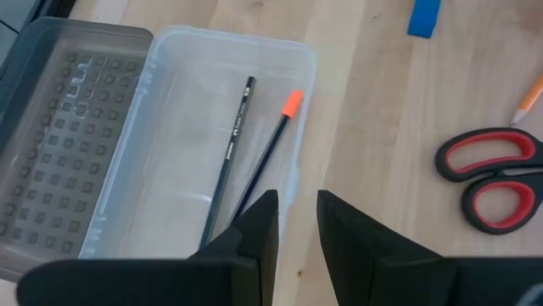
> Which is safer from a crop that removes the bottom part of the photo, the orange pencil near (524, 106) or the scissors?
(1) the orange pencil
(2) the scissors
1
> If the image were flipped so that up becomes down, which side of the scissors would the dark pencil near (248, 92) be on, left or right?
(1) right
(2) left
2
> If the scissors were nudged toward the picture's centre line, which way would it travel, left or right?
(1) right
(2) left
2
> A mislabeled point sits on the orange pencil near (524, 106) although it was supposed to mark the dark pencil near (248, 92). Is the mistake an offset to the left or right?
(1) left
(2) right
2
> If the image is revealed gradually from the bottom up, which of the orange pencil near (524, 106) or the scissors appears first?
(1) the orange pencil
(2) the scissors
2
